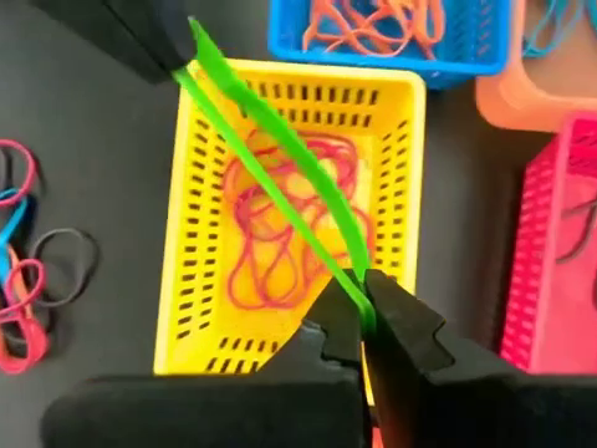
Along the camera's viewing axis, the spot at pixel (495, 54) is 188 millimetres out.
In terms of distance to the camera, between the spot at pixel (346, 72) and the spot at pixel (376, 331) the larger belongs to the spot at pixel (346, 72).
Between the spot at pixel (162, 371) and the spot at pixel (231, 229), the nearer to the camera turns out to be the spot at pixel (162, 371).
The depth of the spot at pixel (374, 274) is 99 millimetres.
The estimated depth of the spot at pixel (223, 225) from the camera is 237 millimetres.
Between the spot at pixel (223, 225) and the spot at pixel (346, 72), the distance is 109 millimetres.
